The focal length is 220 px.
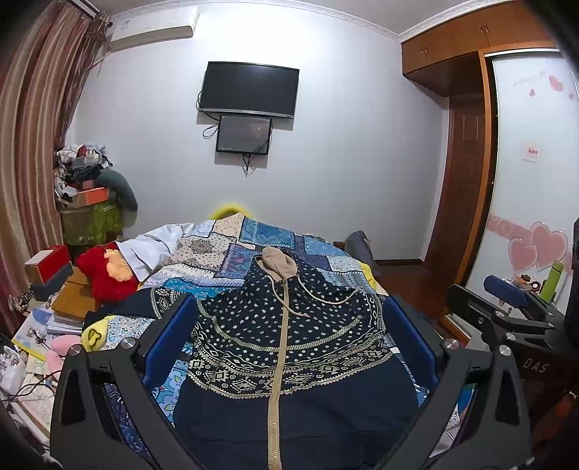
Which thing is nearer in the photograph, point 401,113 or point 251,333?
point 251,333

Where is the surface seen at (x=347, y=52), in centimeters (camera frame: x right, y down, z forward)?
(52.8, -164.6, 148.6)

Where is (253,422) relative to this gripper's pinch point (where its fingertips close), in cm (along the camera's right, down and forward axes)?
(-5.0, 22.6, 8.9)

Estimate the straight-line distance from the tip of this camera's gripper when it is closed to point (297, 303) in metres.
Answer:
0.500

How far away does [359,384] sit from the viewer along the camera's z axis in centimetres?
28.2

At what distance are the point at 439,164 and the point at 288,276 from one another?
7.770ft

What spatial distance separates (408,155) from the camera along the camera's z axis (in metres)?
1.924

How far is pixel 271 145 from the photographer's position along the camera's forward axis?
1675mm

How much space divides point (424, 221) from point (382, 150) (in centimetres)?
100.7

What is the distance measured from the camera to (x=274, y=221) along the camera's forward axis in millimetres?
1890

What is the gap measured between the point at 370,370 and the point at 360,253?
5.379 ft

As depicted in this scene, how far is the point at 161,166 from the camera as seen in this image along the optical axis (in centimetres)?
153.9

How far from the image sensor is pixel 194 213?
1728 mm

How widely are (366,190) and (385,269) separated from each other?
0.879 meters

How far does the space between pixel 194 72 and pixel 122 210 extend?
133.2cm

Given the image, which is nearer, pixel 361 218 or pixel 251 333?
pixel 251 333

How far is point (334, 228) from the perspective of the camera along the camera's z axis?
6.628 ft

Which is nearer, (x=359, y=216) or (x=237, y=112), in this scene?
(x=237, y=112)

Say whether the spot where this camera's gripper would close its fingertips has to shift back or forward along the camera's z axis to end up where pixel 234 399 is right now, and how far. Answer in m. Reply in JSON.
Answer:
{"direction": "forward", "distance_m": 0.151}

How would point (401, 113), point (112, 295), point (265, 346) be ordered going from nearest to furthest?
point (265, 346)
point (112, 295)
point (401, 113)

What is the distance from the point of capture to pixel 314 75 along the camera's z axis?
5.016ft

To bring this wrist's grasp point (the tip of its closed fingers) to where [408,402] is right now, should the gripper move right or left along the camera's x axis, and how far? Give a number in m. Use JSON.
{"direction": "right", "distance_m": 0.192}

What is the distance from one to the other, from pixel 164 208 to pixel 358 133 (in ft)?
5.909

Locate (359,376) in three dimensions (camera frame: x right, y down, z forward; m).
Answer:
(0.116, 0.239, 0.299)

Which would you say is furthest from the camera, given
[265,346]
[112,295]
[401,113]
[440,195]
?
[440,195]

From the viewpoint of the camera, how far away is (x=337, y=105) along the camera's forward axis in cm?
165.4

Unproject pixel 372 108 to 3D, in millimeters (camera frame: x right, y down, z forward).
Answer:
(761, -1142, 1706)
